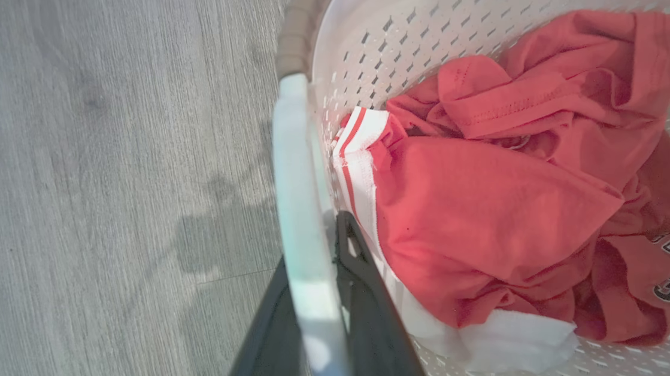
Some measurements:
Operator: Please report the distance between the lens and point <21, 317>. Use cm.
Robot: 23.0
Operator: does point <200, 361> exceed 50 centimetres in distance from the camera
Reply YES or NO.
Robot: NO
Operator: What's the camera's distance to point <36, 341>? Use cm.
Robot: 23.2
